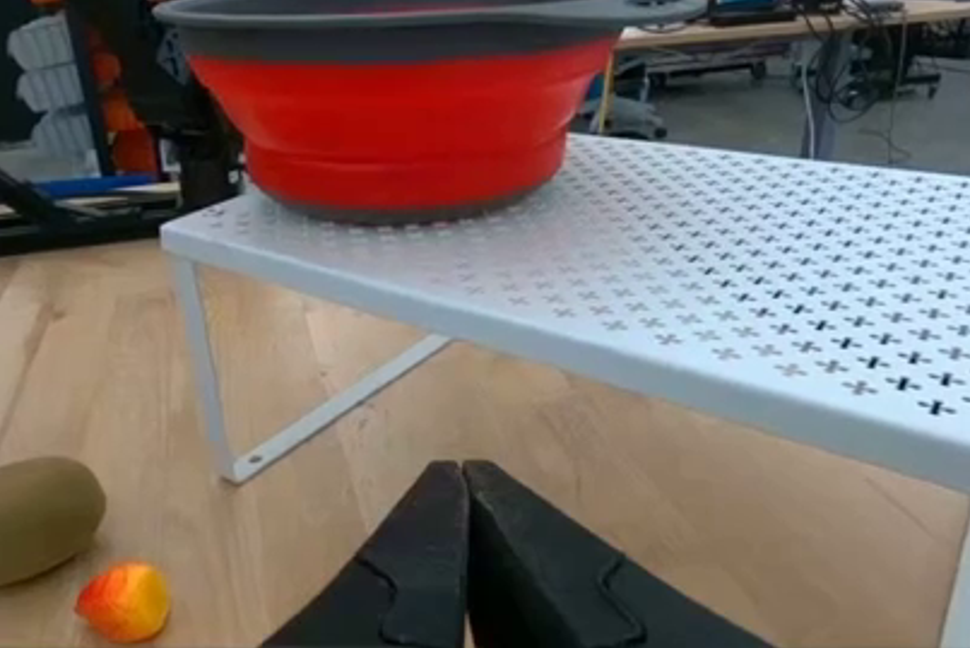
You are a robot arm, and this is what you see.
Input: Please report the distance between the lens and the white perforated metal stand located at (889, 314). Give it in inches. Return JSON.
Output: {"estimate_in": 8.6}
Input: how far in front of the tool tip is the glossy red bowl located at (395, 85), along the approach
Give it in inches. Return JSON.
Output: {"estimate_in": 6.6}
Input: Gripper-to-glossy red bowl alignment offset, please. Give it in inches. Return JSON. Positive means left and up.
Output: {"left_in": 0.3, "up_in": 2.0}
